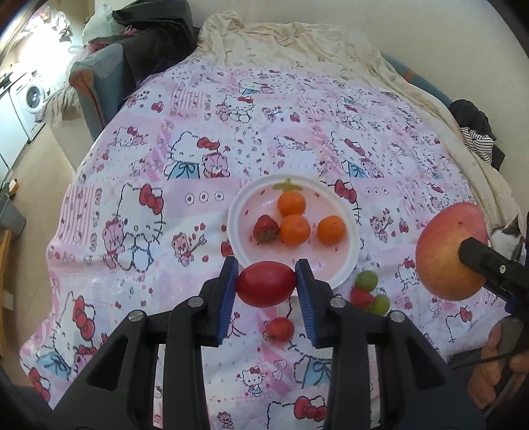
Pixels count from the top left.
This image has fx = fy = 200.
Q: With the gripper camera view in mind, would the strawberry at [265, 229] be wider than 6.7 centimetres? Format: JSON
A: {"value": false}
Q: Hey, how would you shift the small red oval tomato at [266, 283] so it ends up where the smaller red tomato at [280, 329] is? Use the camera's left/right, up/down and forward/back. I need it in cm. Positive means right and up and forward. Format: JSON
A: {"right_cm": 1.6, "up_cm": -9.3, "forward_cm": 9.6}
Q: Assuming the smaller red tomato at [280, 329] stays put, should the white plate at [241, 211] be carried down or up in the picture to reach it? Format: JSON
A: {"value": "down"}
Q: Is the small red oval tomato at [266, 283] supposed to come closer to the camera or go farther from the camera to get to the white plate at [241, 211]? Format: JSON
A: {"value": "farther"}
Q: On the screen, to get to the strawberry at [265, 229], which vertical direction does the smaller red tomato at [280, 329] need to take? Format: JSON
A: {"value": "up"}
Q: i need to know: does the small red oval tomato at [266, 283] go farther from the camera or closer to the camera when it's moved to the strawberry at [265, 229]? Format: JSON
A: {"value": "farther"}
